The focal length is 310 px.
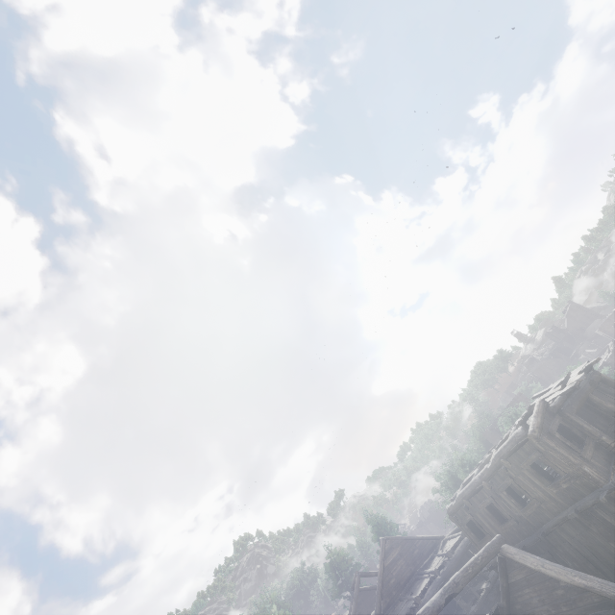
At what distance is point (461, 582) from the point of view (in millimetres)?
11953

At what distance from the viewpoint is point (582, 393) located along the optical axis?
47.9 feet

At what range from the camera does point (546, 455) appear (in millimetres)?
12664

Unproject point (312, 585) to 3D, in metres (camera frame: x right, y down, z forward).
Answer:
(1.37, 71.98, 79.56)

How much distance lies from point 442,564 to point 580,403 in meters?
16.6

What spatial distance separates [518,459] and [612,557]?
4.07m

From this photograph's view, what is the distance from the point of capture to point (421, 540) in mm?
25188

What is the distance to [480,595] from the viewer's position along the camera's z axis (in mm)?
20812

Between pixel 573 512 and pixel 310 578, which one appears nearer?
pixel 573 512

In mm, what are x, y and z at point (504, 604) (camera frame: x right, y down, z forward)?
(8474, 12762, 13195)

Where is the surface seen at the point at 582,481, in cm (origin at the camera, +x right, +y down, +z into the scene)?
(1063, 674, 1188)

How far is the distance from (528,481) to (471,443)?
4019 cm

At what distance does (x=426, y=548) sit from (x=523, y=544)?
42.8 feet

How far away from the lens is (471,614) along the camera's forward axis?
774 inches

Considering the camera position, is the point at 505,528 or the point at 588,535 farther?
the point at 505,528

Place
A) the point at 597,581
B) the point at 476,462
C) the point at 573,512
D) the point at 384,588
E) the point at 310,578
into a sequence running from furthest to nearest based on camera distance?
the point at 310,578 > the point at 476,462 > the point at 384,588 > the point at 573,512 > the point at 597,581

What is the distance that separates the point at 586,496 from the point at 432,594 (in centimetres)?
1481

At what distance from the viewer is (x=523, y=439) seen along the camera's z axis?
13219 mm

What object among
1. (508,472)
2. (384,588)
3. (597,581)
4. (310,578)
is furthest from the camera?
(310,578)

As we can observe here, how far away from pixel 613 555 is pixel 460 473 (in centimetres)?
1964

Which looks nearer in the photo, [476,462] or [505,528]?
[505,528]

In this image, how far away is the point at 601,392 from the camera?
1798 cm

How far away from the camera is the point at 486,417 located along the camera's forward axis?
4919 centimetres
